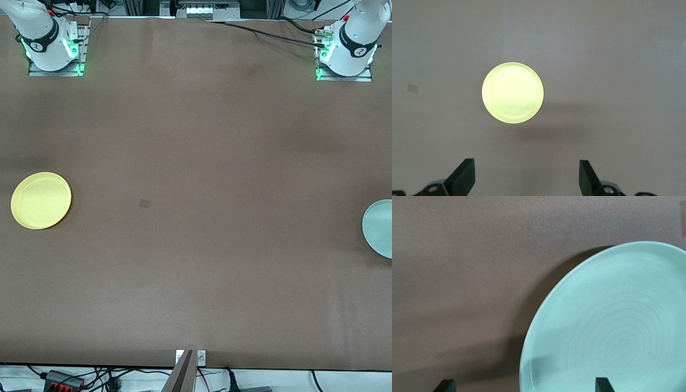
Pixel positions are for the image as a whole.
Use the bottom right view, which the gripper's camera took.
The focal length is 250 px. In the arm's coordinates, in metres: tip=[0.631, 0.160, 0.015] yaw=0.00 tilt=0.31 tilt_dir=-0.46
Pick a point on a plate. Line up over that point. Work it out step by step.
Plate: at (622, 345)
Spot straight below the gripper: (523, 377)
Gap right in the image ≈ 0.086 m
Gap up in the image ≈ 0.006 m
Image right, in the arm's axes = (cos(yaw), sin(yaw)) = (cos(0.00), sin(0.00)) = (1.000, 0.000)
Image up, in the arm's axes = (-sin(yaw), cos(yaw)) = (0.000, 1.000)
Move = gap right * image right + gap up * image up = 0.086 * (1.000, 0.000) + 0.006 * (0.000, 1.000) = (0.086, 0.006) m
Target = tip + move = (0.631, 0.160) + (0.086, 0.006) = (0.717, 0.166) m
Length of the move = sqrt(0.086^2 + 0.006^2) = 0.086 m
Lined up to begin with (within 0.02 m)? 0.086 >= 0.02, so no
